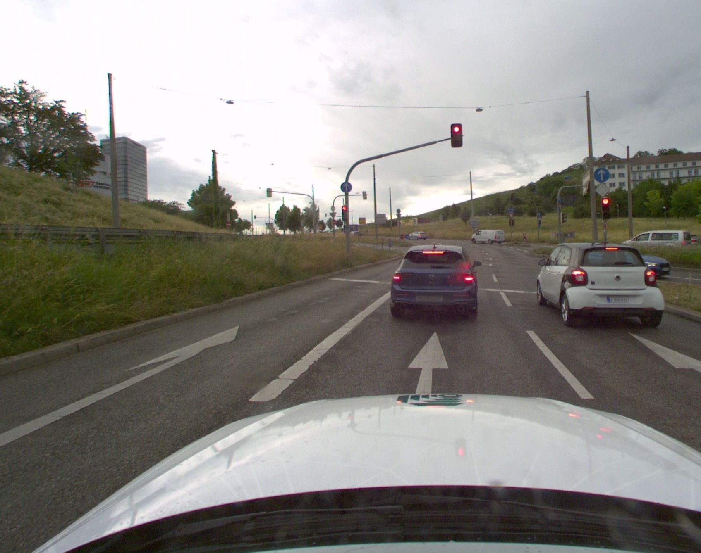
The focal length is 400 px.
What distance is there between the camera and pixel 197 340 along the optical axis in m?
6.86

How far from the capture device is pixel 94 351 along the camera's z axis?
647 centimetres

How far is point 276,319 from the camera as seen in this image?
840 cm

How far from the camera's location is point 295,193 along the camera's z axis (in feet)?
152

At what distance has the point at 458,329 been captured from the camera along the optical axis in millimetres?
6830

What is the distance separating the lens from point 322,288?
13.2 m

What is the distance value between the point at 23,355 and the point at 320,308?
4.88m

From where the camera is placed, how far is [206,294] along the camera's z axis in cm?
1005

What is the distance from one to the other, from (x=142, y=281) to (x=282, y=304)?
9.28ft

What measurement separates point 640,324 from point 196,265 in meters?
9.56

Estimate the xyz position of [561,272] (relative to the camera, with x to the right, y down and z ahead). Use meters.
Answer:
(4.08, -0.05, 7.18)

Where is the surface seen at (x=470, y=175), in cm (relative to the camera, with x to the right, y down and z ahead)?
(2122, -1750, 6662)

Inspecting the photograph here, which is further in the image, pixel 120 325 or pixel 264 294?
pixel 264 294

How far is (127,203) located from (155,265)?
39.6 meters

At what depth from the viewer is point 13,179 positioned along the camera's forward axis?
33.4m

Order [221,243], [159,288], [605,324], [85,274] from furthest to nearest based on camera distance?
[221,243] > [159,288] > [85,274] > [605,324]

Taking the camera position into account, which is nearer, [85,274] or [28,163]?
[85,274]

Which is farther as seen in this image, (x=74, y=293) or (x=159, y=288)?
(x=159, y=288)

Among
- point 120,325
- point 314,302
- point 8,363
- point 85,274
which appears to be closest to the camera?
point 8,363

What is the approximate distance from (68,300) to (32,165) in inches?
1801

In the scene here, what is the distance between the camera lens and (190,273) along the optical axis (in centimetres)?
1041

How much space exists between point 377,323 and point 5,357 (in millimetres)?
4946

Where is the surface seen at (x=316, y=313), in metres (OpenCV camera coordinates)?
(-0.64, 0.75, 8.93)
